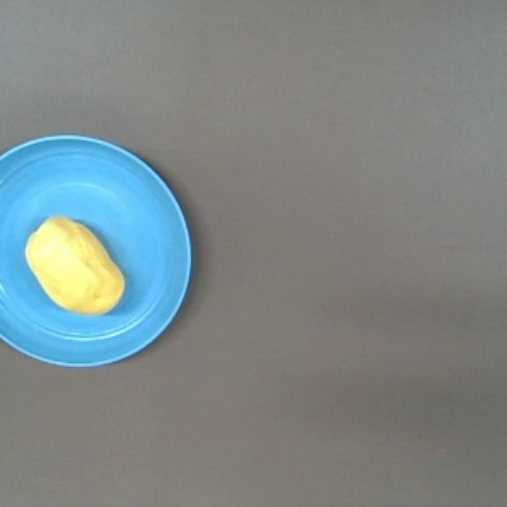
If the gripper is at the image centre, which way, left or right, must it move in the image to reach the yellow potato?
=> left
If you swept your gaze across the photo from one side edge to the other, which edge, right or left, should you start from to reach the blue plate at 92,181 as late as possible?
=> right
